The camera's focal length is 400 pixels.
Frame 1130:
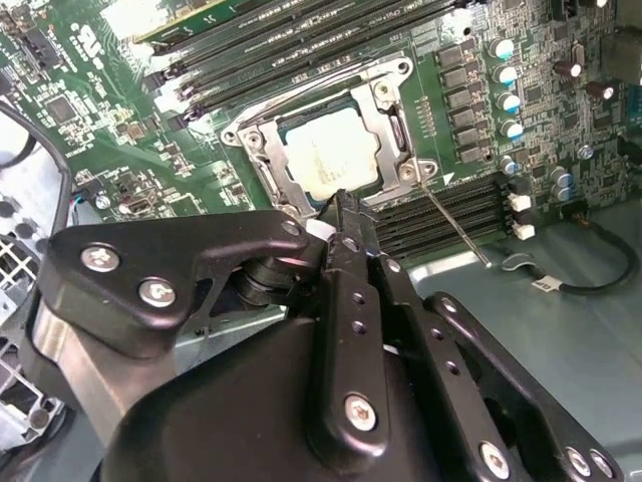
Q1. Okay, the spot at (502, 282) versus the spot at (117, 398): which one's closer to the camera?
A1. the spot at (117, 398)

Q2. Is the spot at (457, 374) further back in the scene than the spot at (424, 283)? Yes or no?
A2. no

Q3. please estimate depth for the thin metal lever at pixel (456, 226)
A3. 228 mm

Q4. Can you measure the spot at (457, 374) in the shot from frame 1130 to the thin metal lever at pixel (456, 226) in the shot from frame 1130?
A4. 158 mm

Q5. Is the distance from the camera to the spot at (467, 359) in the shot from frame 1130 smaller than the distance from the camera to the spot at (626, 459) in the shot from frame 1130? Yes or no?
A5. yes

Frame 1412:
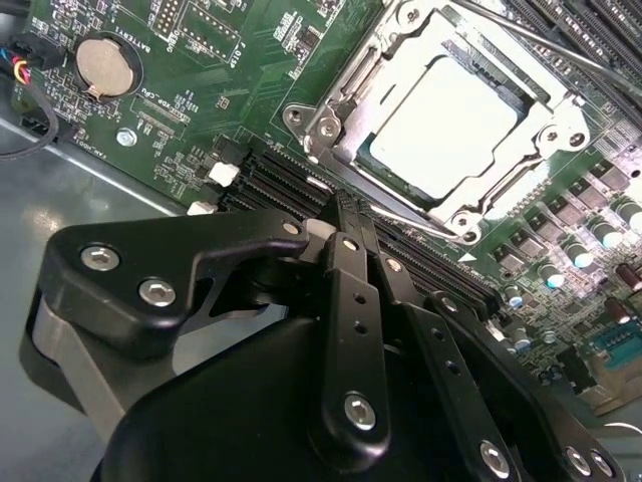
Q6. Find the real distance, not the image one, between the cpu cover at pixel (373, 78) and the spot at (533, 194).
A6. 85 mm

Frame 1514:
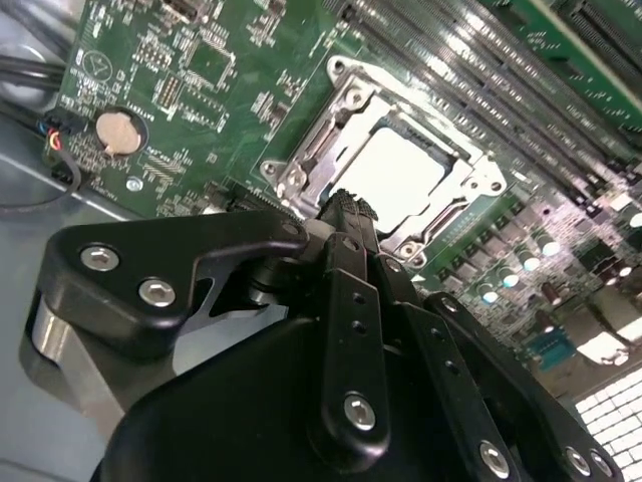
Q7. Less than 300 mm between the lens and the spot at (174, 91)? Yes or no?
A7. yes

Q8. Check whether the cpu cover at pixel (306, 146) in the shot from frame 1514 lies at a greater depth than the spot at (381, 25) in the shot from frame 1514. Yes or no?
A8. yes

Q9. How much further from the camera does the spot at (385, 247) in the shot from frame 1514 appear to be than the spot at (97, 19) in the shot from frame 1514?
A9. 47 mm

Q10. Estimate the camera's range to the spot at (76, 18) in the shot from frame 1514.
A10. 171 mm

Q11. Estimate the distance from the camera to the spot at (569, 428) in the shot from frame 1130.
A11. 85 mm

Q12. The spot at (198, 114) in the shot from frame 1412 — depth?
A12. 155 mm

